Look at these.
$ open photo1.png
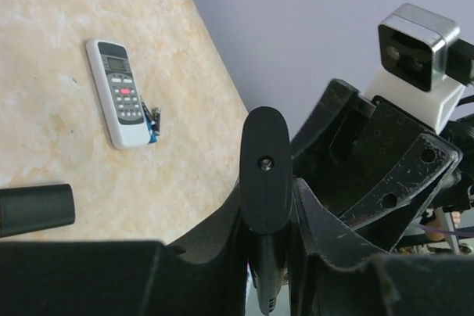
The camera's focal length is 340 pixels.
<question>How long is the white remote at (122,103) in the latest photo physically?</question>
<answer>13.2 cm</answer>
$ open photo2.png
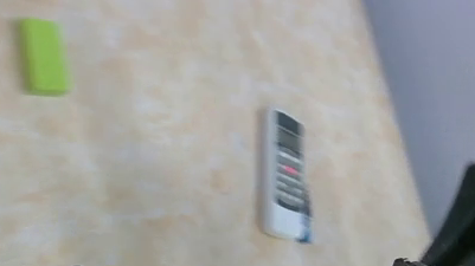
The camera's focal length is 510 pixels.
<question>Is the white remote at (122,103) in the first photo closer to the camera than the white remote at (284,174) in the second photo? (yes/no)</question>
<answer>Yes</answer>
